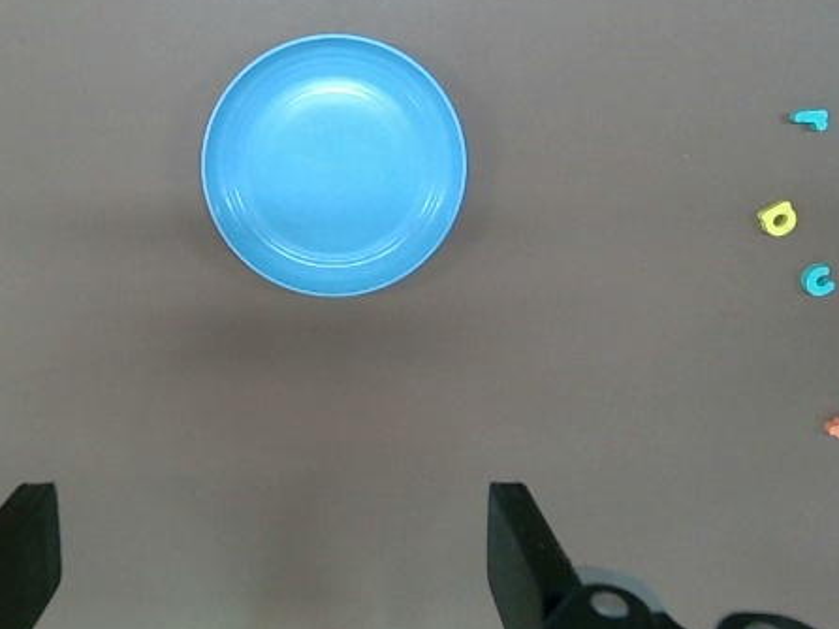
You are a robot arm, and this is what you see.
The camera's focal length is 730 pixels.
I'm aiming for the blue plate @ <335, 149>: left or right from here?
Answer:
Right, no doubt.
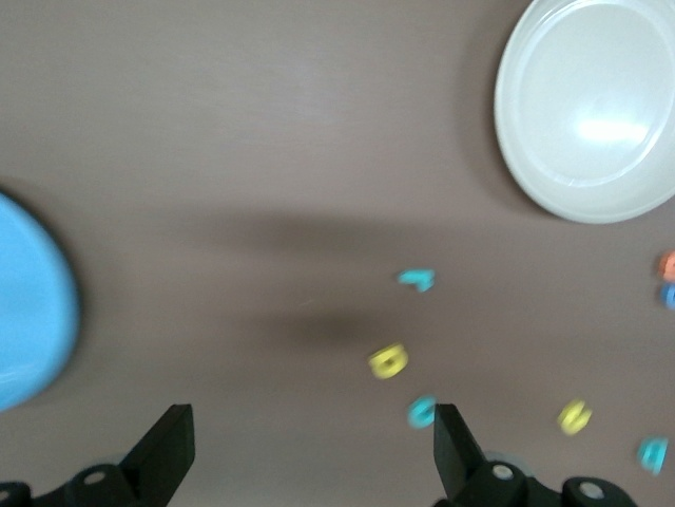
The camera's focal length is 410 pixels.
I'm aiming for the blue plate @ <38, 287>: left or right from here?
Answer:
Left, no doubt.
